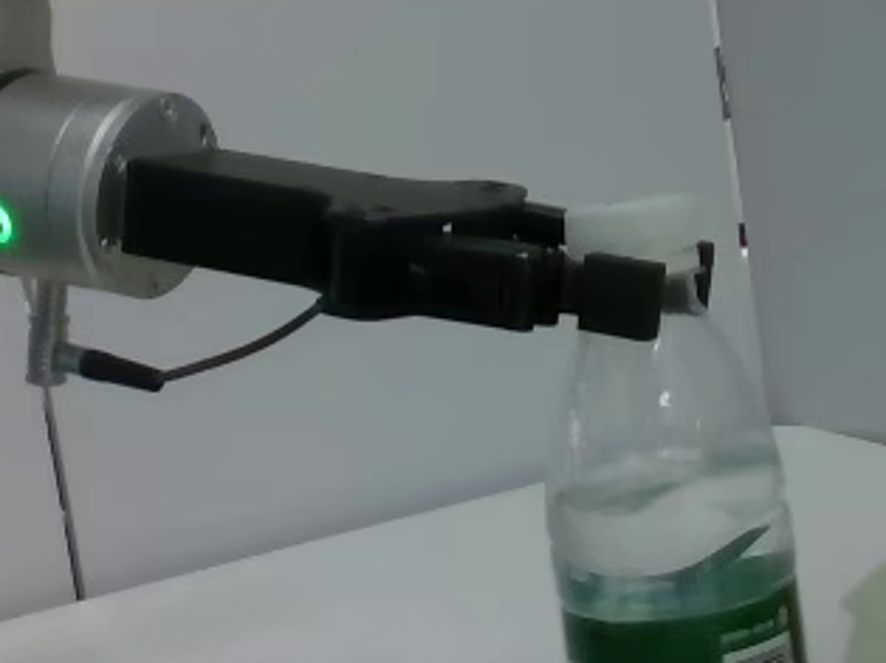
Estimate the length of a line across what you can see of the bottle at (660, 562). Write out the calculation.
Actual span ≈ 5.8 cm
Edge pixels: (556, 576), (791, 546)
Span in pixels = √((791 − 556)² + (576 − 546)²) = 237 px
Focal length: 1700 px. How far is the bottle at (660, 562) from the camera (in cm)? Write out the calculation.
Distance from the camera = focal length × actual span / span in pixels = 1700 × 5.8 / 237 = 41.6 cm
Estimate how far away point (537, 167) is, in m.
0.96
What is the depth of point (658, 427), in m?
0.41
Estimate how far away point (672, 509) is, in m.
0.41
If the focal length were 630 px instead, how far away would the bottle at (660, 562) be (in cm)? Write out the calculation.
Distance from the camera = focal length × actual span / span in pixels = 630 × 5.8 / 237 = 15.4 cm
